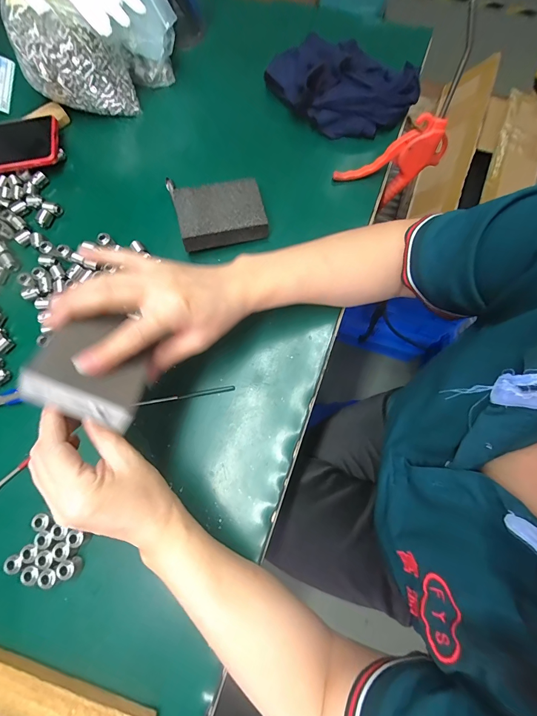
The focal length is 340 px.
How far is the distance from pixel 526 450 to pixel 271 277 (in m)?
0.226

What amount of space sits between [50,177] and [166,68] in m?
0.210

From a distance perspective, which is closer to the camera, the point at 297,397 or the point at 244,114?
the point at 297,397

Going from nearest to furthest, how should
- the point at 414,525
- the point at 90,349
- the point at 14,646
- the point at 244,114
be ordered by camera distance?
1. the point at 90,349
2. the point at 414,525
3. the point at 14,646
4. the point at 244,114

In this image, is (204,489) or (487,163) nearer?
(204,489)

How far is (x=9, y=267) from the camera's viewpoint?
0.390 meters

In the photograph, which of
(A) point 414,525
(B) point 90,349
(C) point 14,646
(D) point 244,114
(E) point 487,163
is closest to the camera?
(B) point 90,349

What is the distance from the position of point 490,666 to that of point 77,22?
0.661 m

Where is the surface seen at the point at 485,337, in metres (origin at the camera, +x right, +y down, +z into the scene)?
(0.152, -0.014, 0.236)

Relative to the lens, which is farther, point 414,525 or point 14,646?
point 14,646

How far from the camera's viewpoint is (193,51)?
1.528 ft

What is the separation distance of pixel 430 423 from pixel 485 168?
604 mm

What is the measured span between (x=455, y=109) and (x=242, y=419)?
638 mm

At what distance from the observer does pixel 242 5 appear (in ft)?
1.567

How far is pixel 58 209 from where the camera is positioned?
1.340 ft

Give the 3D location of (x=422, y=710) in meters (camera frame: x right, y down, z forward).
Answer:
(0.092, 0.211, 0.202)

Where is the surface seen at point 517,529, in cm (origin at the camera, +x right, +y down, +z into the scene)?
(12.6, 8.6, 17.0)

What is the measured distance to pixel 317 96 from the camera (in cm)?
41.7

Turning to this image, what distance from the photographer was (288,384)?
0.353 meters

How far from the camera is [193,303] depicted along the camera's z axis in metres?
0.266

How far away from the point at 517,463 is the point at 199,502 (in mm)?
259

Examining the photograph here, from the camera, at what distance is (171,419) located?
34.8 centimetres

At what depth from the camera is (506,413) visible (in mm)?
201
